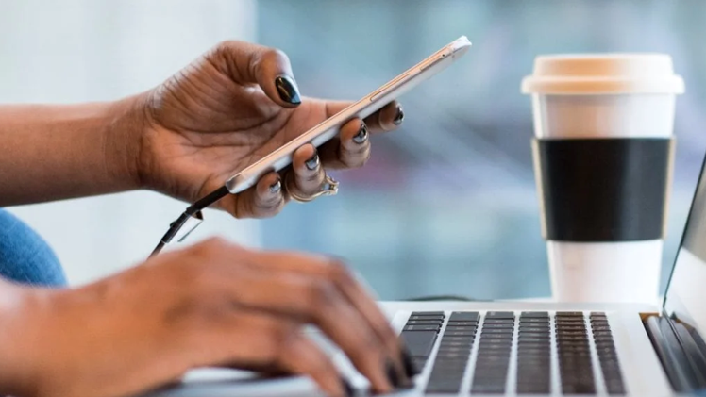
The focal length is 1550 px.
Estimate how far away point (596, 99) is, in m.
0.870
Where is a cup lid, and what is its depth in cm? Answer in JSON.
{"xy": [602, 74], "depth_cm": 87.6}
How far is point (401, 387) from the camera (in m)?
0.599
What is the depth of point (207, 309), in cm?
58.8
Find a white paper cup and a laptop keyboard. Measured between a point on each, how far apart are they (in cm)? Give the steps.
White paper cup: at (604, 171), depth ≈ 87.8 cm
Laptop keyboard: at (514, 353), depth ≈ 65.9 cm
Difference in the image plane ≈ 9.2 cm
Depth difference = 87.8 − 65.9 = 21.9 cm
Straight-line distance = √(difference in the image plane² + depth difference²) = √(9.2² + 21.9²) = 23.8 cm
